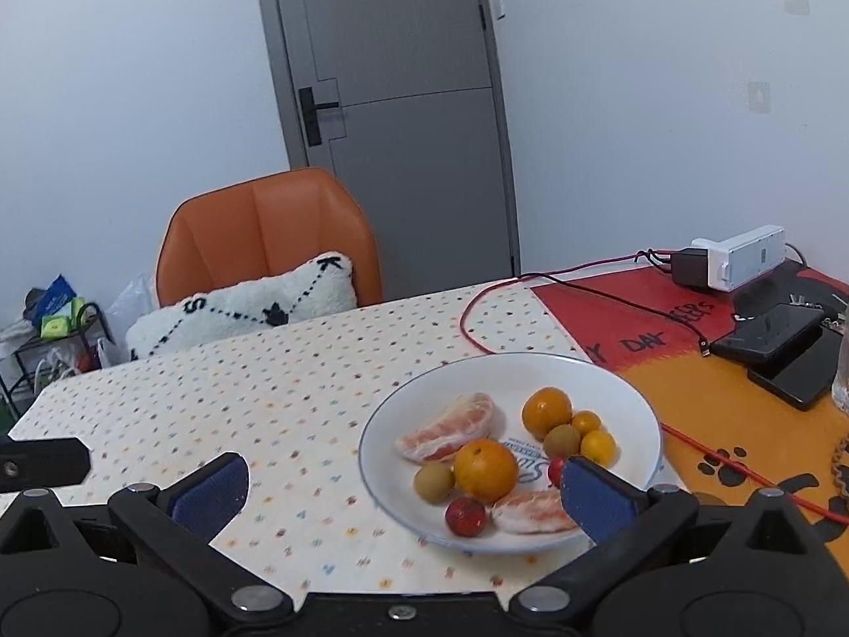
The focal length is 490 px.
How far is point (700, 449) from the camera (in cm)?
31.1
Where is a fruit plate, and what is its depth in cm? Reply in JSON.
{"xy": [510, 377], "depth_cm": 39.9}
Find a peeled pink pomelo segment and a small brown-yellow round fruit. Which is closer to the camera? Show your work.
Peeled pink pomelo segment: pixel (466, 421), depth ≈ 35.2 cm
Small brown-yellow round fruit: pixel (433, 483), depth ≈ 30.7 cm
Compare the depths: 30.7 < 35.2
Closer to the camera: small brown-yellow round fruit
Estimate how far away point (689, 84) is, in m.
0.74
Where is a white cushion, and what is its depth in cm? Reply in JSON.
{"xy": [317, 289], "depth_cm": 94.5}
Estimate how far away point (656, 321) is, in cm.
49.3
